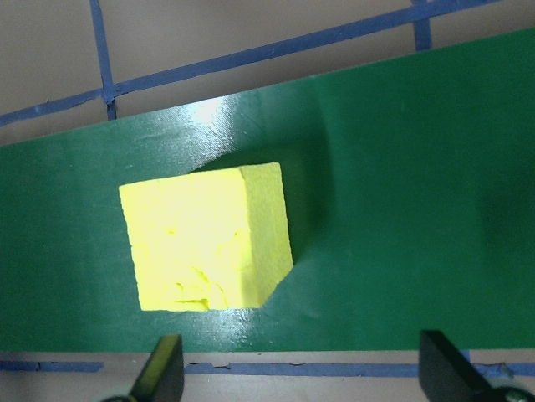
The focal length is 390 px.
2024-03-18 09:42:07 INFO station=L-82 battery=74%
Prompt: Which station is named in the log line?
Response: The station is L-82.

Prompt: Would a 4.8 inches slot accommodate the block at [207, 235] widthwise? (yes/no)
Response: yes

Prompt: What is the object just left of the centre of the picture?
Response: It is a yellow block that looks like foam or sponge.

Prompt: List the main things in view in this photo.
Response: yellow block, green surface, blue lines, dark gripper fingertips

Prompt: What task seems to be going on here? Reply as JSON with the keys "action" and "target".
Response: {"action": "reach for or pick up", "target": "yellow block"}

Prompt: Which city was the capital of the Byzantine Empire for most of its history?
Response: Constantinople was its capital for most of its history.

